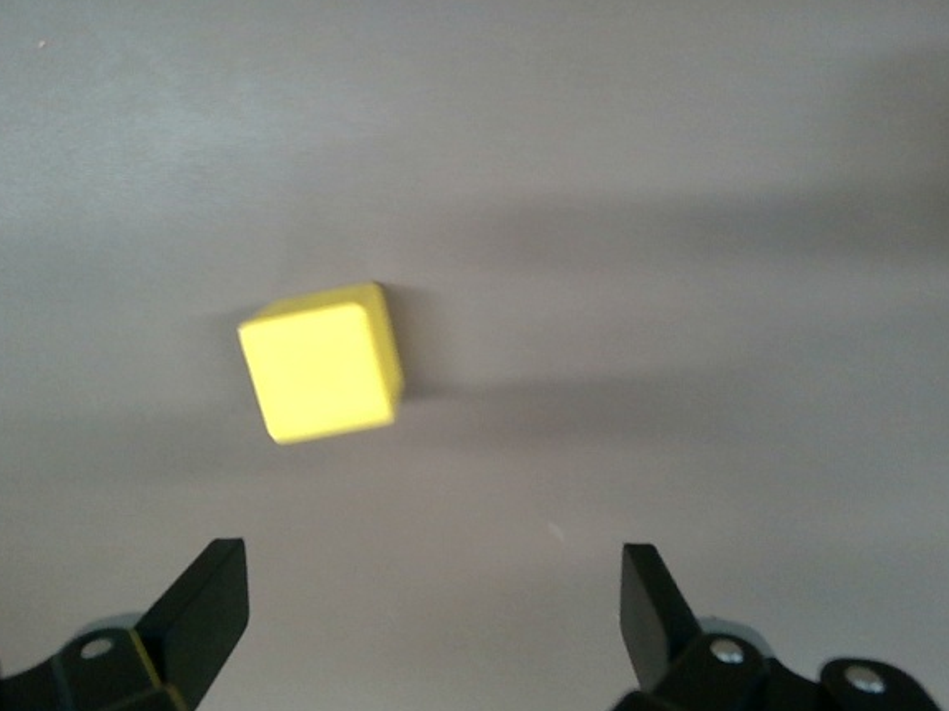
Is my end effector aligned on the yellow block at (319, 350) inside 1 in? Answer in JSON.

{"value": false}

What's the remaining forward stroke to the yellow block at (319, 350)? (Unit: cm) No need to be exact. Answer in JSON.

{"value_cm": 8}

